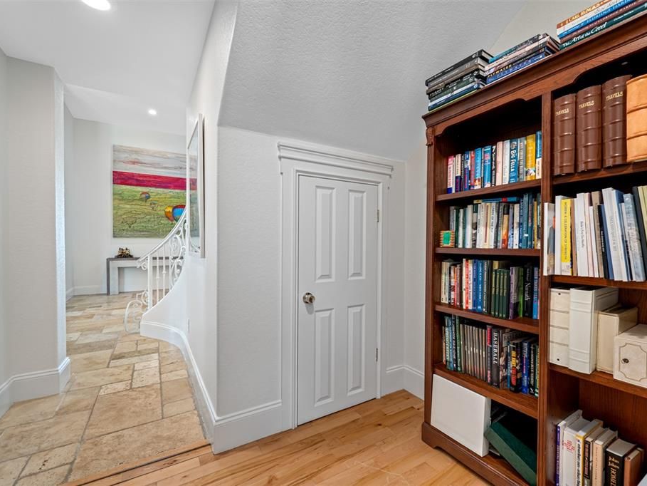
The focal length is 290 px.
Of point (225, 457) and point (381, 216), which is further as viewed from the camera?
point (381, 216)

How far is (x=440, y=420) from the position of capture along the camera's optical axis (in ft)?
5.60

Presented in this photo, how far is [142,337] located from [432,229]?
12.6 feet

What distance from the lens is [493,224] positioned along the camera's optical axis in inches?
60.2

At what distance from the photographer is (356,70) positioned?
176 centimetres

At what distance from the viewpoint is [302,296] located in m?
2.06

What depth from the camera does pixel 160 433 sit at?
2010 mm

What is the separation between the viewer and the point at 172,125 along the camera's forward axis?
545 centimetres

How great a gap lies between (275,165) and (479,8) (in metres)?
1.54

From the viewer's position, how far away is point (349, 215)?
87.5 inches

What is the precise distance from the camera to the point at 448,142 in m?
1.78

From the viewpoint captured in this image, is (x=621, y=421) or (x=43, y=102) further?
(x=43, y=102)

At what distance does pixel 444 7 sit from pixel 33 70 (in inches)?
123

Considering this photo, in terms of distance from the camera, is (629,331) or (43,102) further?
(43,102)

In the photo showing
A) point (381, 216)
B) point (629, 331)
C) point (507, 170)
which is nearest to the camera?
point (629, 331)

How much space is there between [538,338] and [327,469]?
4.33ft

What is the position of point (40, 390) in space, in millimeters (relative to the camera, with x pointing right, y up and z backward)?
(-2283, -1191, -2521)

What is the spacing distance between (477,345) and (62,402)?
3.09 metres

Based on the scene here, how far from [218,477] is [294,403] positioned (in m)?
0.58

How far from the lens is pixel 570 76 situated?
114 centimetres

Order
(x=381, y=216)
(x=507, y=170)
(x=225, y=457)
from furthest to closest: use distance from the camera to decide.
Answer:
(x=381, y=216), (x=225, y=457), (x=507, y=170)

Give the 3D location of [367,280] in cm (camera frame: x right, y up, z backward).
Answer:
(36, -30, -231)

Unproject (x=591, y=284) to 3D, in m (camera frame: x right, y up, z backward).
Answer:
(1.05, -0.16, -1.09)
